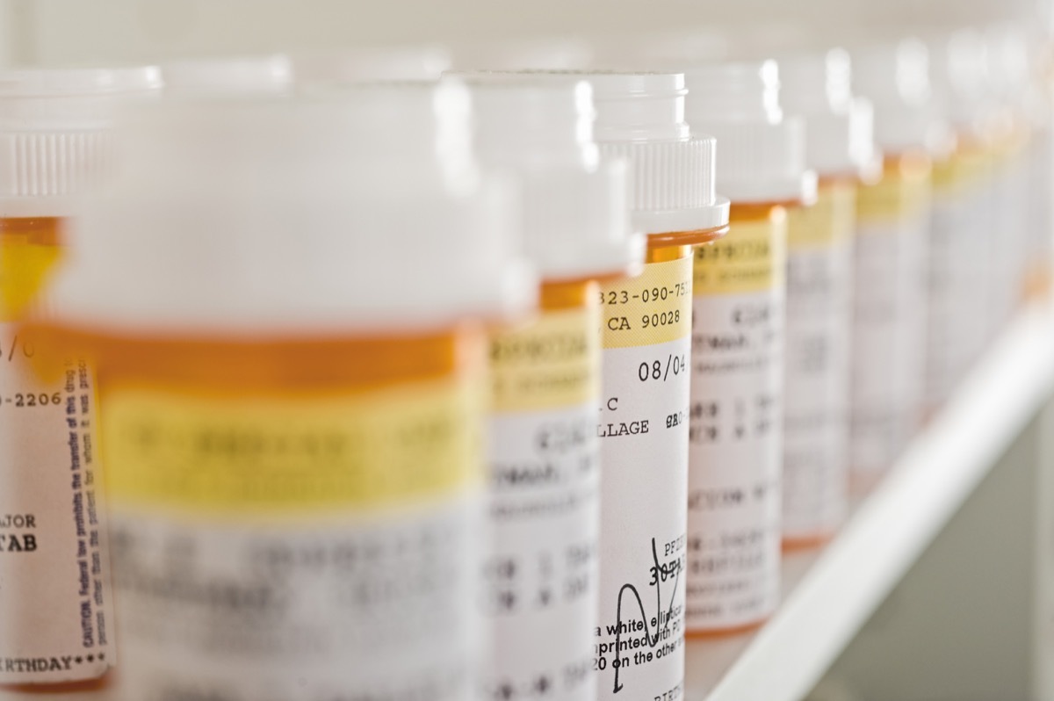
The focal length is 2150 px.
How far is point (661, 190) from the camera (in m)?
0.271
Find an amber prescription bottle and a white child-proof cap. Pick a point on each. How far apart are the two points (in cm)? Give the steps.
Amber prescription bottle: at (739, 347), depth ≈ 31.8 cm
White child-proof cap: at (297, 221), depth ≈ 19.8 cm
Offset in the image plane ≈ 5.4 cm
Depth offset = 31.8 − 19.8 = 12.0 cm
Straight-line distance = √(offset in the image plane² + depth offset²) = √(5.4² + 12.0²) = 13.2 cm
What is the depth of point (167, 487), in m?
0.202
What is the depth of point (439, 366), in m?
0.203
